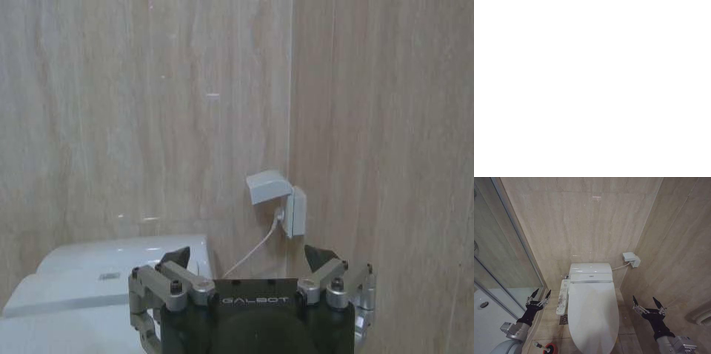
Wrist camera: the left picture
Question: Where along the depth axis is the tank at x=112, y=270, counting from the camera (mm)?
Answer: 534 millimetres

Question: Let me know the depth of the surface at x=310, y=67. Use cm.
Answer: 62.2 centimetres

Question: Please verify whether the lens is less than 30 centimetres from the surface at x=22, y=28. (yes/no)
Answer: no

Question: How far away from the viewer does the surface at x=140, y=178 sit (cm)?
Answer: 73.6 centimetres

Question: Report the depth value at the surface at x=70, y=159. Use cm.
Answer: 70.2 centimetres

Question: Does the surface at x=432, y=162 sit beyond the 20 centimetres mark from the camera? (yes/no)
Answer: yes

